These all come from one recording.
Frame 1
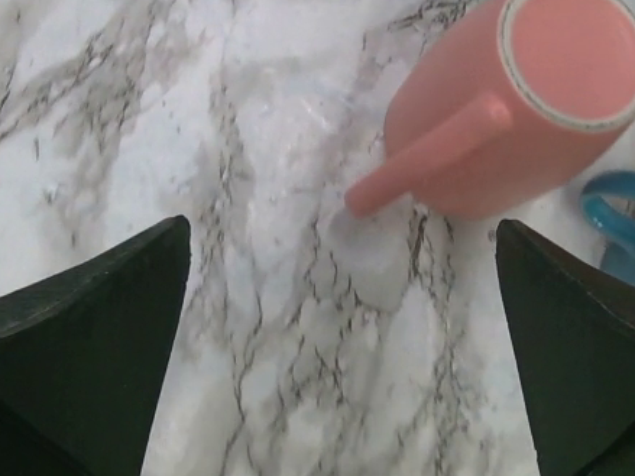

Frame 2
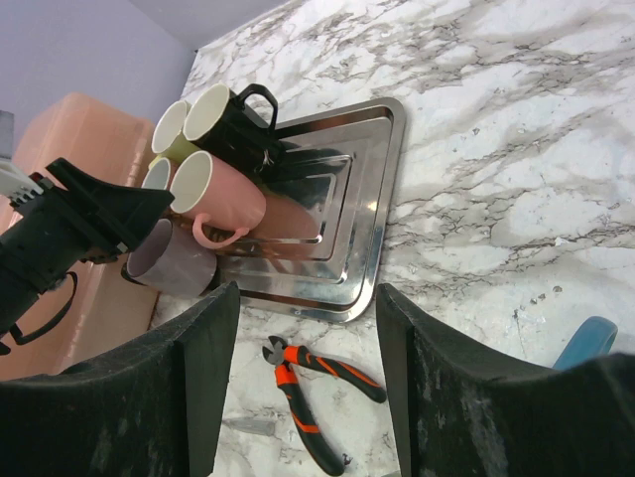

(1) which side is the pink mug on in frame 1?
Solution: right
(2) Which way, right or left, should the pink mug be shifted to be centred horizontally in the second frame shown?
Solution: right
